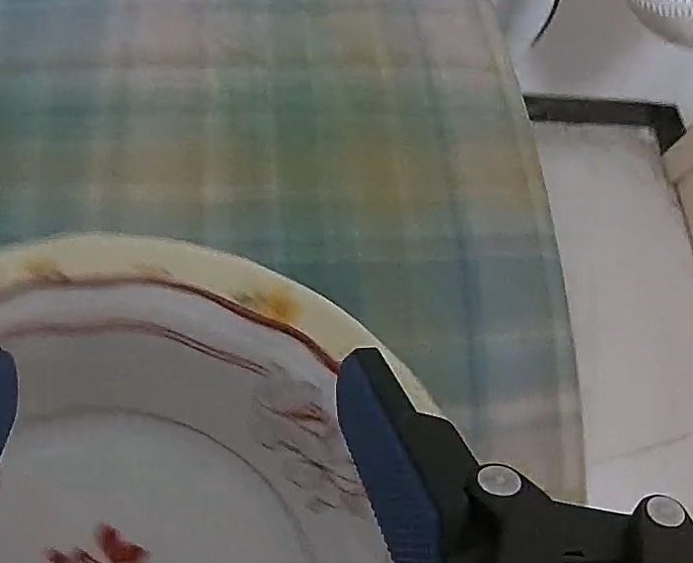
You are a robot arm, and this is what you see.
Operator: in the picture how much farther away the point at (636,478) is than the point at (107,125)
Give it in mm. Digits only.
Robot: 741
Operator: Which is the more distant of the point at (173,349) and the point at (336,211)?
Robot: point at (336,211)
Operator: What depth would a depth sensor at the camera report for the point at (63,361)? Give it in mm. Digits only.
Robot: 143
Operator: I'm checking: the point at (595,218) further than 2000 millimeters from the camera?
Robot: No.
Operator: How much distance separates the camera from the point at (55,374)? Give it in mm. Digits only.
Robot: 143
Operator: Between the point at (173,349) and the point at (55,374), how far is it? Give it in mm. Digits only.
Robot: 32
